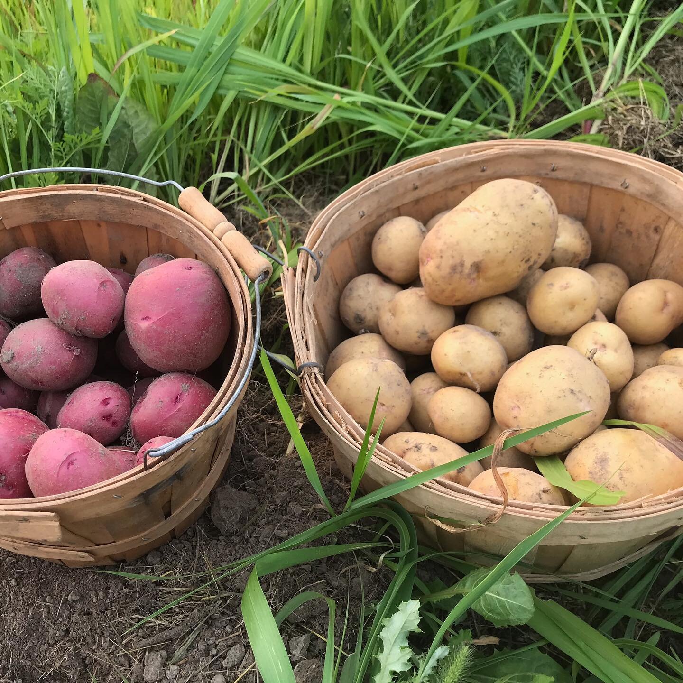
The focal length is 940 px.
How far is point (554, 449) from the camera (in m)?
0.780
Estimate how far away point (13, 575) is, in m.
0.831
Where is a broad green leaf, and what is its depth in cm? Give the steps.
Position in the image: (576, 487)
Endpoints: (533, 460), (616, 503)
Size in the image = sqrt((616 - 533)^2 + (503 - 460)^2) = 93 px
Real size: about 7.3 cm
Distance from the camera = focal length * real size / size in the image = 940 * 7.3 / 93 = 73.8 cm
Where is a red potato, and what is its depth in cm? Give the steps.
Position in the image: (178, 316)
Endpoints: (177, 370), (179, 258)
Size in the image = sqrt((179 - 177)^2 + (370 - 258)^2) = 112 px
Real size: about 9.3 cm
Distance from the camera = focal length * real size / size in the image = 940 * 9.3 / 112 = 78.1 cm
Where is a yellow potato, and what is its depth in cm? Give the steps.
Position in the image: (487, 242)
Endpoints: (426, 290), (549, 195)
Size in the image = sqrt((549 - 426)^2 + (290 - 195)^2) = 155 px
Real size: about 13.9 cm
Distance from the camera = focal length * real size / size in the image = 940 * 13.9 / 155 = 84.3 cm
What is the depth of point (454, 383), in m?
0.848
